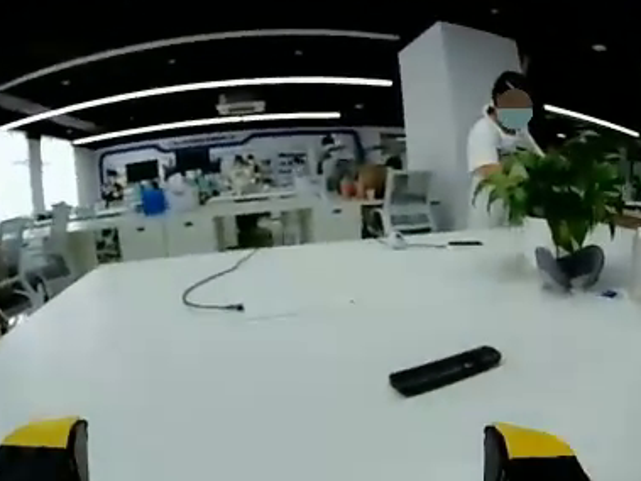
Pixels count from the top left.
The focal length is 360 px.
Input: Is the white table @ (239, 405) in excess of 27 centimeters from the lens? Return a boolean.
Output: true
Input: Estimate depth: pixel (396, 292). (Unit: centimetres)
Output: 68.9
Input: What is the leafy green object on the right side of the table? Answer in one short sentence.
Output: It is a potted plant.
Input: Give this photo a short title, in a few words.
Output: White tabletop in an open office
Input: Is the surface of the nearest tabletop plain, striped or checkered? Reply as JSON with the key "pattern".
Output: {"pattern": "plain"}
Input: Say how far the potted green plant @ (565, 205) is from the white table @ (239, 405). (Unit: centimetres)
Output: 73.8
